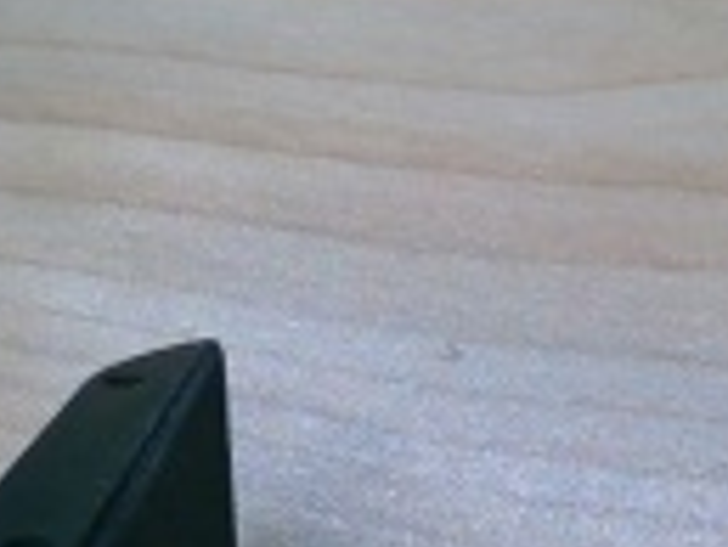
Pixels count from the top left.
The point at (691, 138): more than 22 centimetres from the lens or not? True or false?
false
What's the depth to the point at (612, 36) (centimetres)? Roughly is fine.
14 centimetres
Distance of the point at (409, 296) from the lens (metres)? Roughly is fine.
0.12 metres
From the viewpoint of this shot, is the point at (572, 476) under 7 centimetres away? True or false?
false
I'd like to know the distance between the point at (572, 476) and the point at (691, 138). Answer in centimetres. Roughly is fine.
4 centimetres
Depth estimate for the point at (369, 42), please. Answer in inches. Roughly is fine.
6 inches
